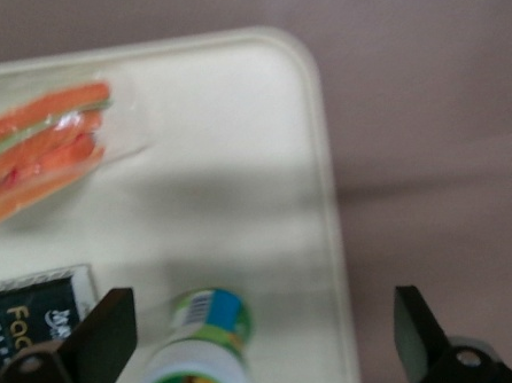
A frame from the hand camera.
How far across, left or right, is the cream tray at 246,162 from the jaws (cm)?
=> Left 2.1 cm.
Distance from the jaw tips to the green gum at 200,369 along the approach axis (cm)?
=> 3.5 cm.
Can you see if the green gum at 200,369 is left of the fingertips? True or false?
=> True.
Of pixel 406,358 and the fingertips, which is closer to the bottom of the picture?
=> Pixel 406,358.
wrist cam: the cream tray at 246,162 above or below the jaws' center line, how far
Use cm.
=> Up 2.5 cm.
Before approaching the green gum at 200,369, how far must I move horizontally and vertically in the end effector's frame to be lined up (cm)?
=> Left 3.4 cm; down 5.5 cm.
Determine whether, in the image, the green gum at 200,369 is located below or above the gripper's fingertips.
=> Below.
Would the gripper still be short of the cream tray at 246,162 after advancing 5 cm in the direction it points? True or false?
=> True.
